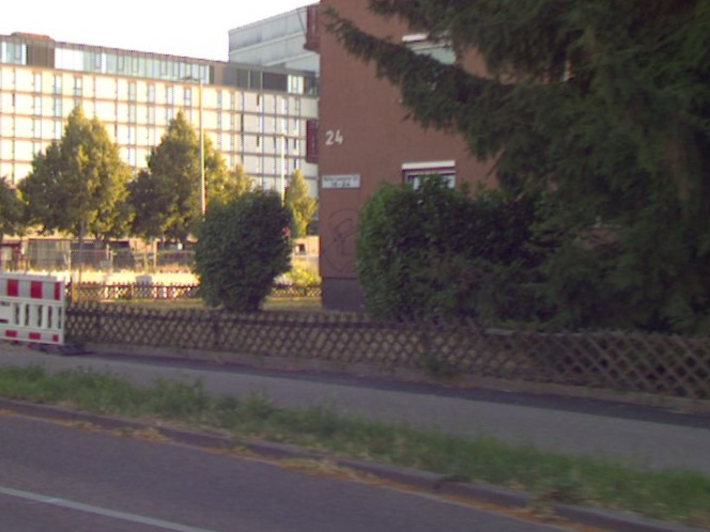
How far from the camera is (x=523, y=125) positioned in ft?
45.6

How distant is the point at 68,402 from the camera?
10.2 m

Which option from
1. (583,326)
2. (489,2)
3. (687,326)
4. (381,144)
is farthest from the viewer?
(381,144)

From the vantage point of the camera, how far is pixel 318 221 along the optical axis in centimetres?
2517

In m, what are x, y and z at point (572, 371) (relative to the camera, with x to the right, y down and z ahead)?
(2.16, 1.05, 11.76)

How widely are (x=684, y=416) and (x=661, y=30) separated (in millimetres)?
4675

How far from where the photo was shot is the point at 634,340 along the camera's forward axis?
419 inches

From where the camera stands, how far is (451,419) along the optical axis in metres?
9.90

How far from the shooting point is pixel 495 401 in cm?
1081

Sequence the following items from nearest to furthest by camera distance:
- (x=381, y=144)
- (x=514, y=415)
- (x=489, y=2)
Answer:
(x=514, y=415)
(x=489, y=2)
(x=381, y=144)

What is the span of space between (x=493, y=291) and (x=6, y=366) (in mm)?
6170

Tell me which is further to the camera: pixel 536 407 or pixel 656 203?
pixel 656 203

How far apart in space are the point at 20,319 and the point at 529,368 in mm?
7323

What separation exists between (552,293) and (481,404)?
5.66ft

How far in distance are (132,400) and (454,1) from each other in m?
8.02

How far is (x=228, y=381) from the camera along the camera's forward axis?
12251 mm

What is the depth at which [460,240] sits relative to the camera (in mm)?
18027

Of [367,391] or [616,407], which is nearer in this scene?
[616,407]

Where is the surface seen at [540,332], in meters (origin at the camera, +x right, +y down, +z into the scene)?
(1.74, 0.63, 11.09)

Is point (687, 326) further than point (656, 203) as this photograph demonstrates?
No

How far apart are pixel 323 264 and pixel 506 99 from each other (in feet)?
43.3

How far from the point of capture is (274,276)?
22022 millimetres

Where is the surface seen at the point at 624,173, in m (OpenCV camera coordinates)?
(2.86, -1.00, 12.56)
